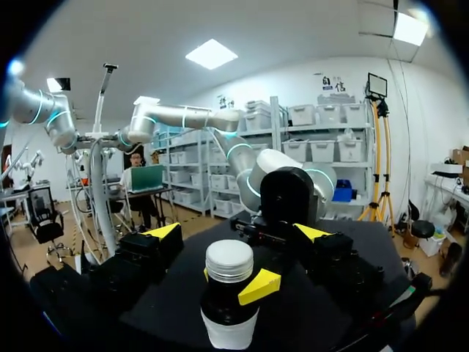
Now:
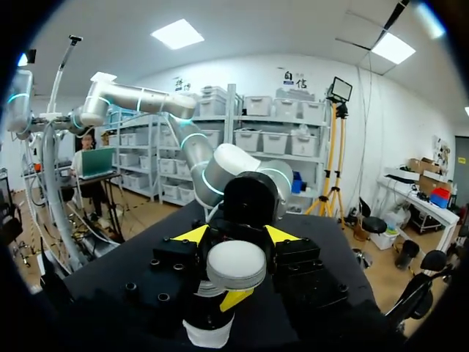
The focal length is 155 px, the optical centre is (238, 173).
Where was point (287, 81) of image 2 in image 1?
[326, 87]
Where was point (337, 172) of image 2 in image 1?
[386, 176]
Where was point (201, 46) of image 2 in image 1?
[237, 63]
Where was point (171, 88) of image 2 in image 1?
[216, 106]
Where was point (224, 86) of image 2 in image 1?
[267, 99]
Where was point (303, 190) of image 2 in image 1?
[354, 198]
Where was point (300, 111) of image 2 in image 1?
[343, 116]
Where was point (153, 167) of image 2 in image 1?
[204, 183]
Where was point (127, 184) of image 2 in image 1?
[178, 199]
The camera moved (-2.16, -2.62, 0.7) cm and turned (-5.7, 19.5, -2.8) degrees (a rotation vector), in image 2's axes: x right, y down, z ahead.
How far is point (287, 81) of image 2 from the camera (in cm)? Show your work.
In image 1: (326, 87)
Lens distortion: too large to triangulate
Estimated depth ≈ 193.4 cm
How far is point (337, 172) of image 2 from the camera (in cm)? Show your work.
In image 1: (386, 176)
Lens distortion: too large to triangulate
Estimated depth ≈ 162.3 cm
